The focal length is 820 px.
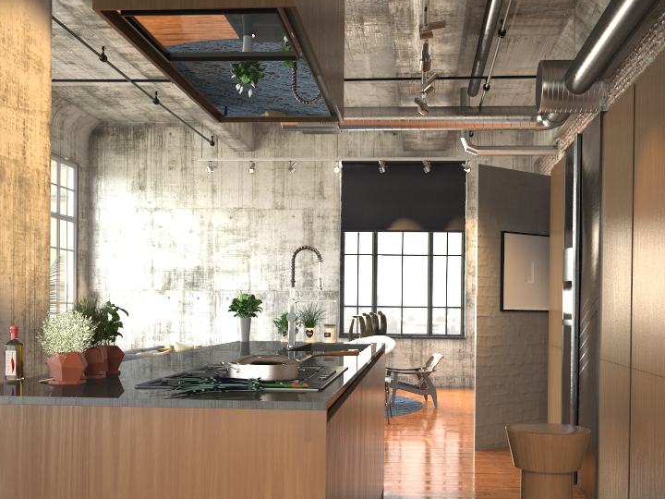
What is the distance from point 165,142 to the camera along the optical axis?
16973mm

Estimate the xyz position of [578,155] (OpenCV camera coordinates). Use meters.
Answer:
(2.08, -0.79, 6.92)

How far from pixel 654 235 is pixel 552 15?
6583 mm

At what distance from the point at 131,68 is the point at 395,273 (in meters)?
6.34

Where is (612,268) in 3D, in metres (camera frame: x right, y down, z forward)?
(1.95, 0.13, 5.65)

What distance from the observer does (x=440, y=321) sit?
1623cm

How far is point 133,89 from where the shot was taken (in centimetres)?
1451

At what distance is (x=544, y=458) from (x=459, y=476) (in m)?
3.79

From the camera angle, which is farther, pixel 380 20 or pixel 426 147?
pixel 426 147

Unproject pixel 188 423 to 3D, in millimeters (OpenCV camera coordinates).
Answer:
(-452, 547, 2555)

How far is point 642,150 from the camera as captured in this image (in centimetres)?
498

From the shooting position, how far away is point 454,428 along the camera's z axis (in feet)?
34.1

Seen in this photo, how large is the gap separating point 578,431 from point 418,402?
9493 mm

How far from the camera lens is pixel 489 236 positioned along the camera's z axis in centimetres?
900

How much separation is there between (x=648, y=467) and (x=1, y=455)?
11.7 feet

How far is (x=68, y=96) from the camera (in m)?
15.1

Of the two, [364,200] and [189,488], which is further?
[364,200]

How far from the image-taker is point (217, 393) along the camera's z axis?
275 cm

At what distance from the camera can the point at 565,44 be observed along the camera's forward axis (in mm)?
11380

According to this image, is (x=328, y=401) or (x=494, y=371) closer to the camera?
(x=328, y=401)

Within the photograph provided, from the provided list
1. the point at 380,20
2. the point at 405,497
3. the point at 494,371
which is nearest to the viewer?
the point at 405,497

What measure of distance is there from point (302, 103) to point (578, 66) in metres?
6.23

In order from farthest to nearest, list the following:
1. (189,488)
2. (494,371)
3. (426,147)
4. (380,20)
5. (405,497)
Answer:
(426,147) → (380,20) → (494,371) → (405,497) → (189,488)
